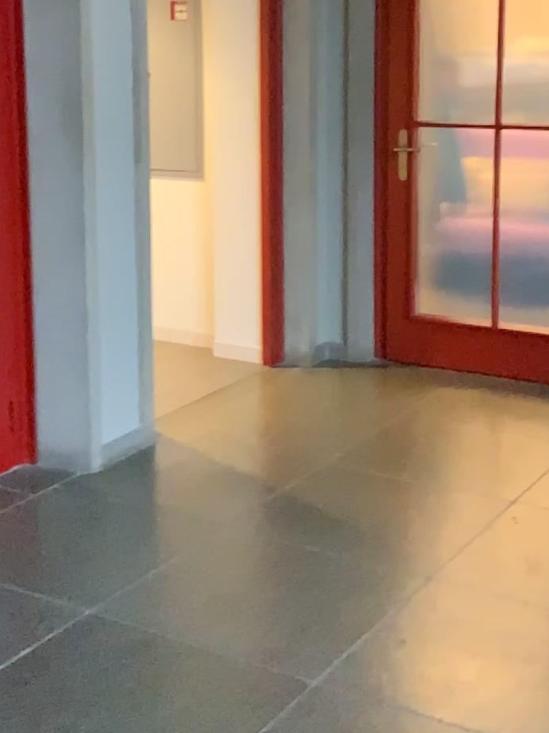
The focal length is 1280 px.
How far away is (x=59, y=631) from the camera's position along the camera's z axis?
3.37m

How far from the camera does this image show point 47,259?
14.4 ft

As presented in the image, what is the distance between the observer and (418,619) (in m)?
3.49

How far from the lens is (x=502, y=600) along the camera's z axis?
11.8ft

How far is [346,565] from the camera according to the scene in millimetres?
3809

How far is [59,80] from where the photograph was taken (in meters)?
4.24

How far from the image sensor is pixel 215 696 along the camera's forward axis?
3095mm

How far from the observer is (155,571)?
3744 mm
